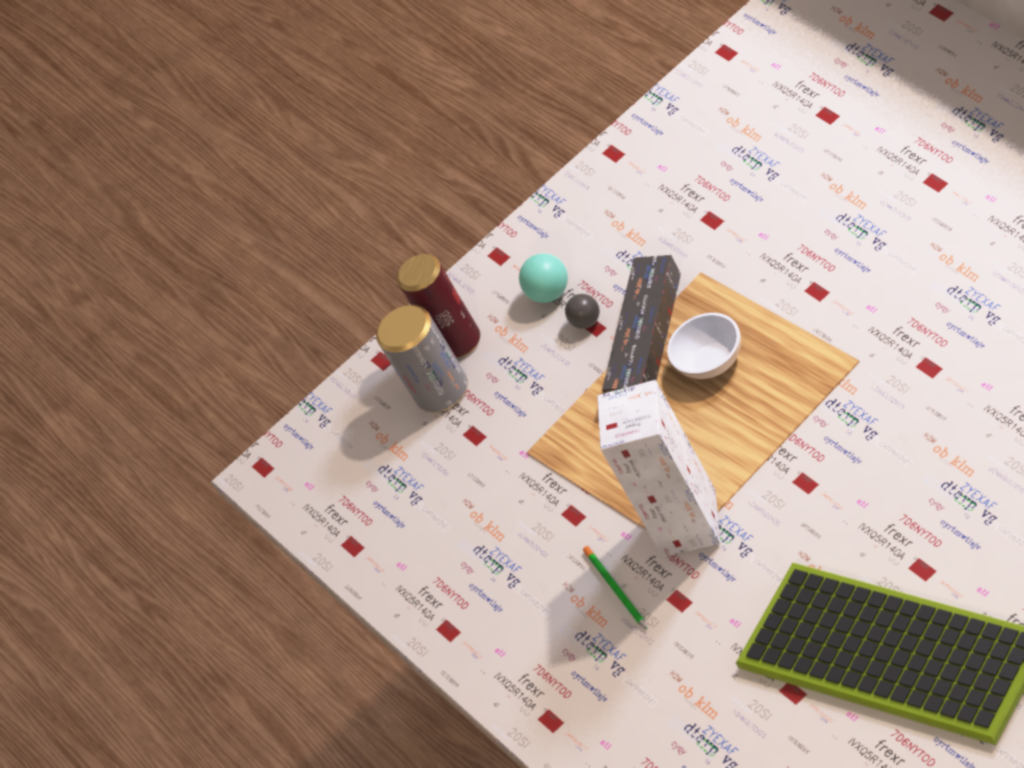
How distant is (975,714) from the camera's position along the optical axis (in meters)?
3.34

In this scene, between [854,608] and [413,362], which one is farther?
[413,362]

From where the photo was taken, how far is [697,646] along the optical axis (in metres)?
3.54

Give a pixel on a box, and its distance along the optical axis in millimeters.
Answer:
(643, 322), 3791 millimeters

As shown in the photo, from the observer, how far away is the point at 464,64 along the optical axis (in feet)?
17.39

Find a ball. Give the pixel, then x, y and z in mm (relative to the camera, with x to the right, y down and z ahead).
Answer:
[543,277], at (36, -121, 3877)

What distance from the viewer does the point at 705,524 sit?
3.58 m

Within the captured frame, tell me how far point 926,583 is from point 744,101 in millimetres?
762

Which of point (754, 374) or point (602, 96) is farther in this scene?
point (602, 96)

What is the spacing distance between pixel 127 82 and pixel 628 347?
6.569 ft

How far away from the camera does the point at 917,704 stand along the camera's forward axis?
11.070 ft

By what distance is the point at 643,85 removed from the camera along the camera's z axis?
201.81 inches

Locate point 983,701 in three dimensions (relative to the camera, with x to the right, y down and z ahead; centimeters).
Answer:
(46.4, 31.2, 335.2)

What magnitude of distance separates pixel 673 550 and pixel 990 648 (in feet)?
1.28

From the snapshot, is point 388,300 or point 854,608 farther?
point 388,300

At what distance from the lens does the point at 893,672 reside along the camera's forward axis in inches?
134.17

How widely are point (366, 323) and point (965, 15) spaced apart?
4.427 ft

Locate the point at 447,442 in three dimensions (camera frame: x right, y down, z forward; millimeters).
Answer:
(-73, 66, 3843)

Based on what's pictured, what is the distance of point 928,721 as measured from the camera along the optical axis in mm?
3365
